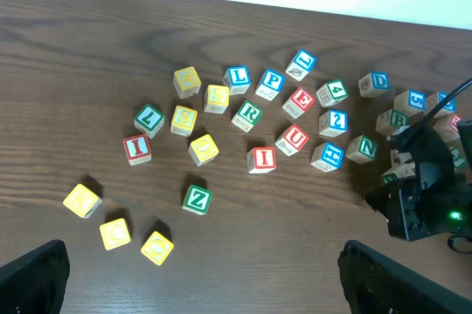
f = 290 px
1. Suppose the yellow wooden cube seen at (114, 231) was accidentally set down in the blue-faced cube seen at (302, 62)'s spot. To return it, should it go right or left in this view?
left
2. Relative to the blue-faced cube seen at (302, 62), is a rightward gripper move in the camera view a move away from or toward it?
toward
3. Assuming x increases rightward, does the yellow wooden cube seen at (114, 231) have a larger x-coordinate than the image's centre pixel?
no
4. If this image were spun half a turn, would the gripper appear right of the block seen at (260, 156)?
yes
